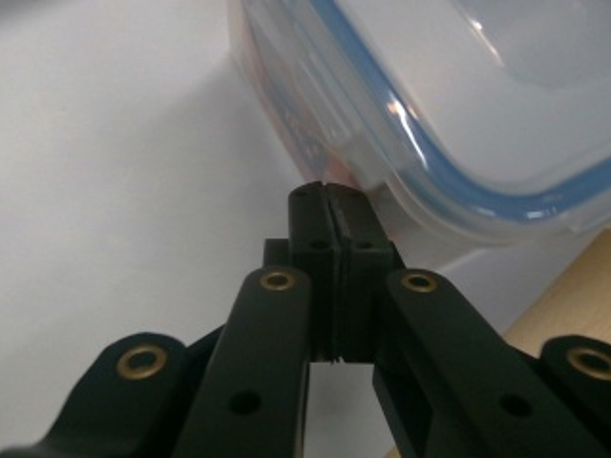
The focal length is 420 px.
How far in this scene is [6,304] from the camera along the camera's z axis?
113mm

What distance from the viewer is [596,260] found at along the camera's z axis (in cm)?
16.1

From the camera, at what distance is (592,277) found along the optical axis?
0.517ft

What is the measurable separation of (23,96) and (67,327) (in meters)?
0.08

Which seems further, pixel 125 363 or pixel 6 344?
pixel 6 344

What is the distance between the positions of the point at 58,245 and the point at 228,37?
98mm

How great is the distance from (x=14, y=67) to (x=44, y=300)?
0.281 ft

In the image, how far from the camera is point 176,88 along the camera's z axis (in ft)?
0.48

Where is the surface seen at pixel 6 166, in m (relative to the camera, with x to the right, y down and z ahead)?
(-0.094, -0.020, 0.128)

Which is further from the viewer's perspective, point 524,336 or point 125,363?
point 524,336

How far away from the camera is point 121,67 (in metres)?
0.15

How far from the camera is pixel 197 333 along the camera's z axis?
11.7 cm

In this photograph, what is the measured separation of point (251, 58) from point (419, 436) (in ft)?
0.42

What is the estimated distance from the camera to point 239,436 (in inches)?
1.89

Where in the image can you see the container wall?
(505, 105)

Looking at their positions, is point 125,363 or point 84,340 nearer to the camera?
point 125,363

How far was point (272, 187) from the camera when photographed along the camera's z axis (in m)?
0.14

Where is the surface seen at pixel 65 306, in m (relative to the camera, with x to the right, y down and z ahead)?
(-0.068, 0.022, 0.115)
